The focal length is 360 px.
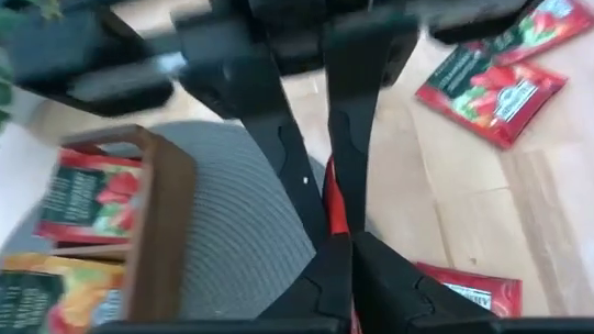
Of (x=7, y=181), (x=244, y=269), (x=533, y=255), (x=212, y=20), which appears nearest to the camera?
(x=212, y=20)

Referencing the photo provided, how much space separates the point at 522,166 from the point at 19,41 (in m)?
0.26

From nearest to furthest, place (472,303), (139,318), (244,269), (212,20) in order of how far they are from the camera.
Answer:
(472,303), (212,20), (139,318), (244,269)

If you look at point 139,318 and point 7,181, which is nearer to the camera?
point 139,318

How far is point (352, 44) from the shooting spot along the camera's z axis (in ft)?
0.36

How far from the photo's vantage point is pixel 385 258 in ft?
0.27

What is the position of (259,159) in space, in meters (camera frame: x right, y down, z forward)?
(-0.029, -0.005, 0.286)

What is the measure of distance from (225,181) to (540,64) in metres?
0.25

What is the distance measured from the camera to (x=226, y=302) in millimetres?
248

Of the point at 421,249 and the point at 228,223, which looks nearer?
the point at 421,249

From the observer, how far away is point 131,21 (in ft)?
1.36

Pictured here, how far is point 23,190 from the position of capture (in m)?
0.36

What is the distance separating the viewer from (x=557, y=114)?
8.92 inches

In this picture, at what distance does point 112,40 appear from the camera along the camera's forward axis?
121 millimetres

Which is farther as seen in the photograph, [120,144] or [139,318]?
[120,144]

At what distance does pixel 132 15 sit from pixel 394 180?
35.7 centimetres

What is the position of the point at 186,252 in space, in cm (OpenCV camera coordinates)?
(-8.4, 6.5, 27.4)

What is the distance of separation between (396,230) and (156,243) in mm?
164

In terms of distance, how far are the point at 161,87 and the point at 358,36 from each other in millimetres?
92

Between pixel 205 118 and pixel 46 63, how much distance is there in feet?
0.69

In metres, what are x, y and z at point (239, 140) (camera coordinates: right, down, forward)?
(-0.047, -0.022, 0.300)

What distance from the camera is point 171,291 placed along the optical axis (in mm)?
254

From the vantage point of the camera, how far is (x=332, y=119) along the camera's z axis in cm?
11.8
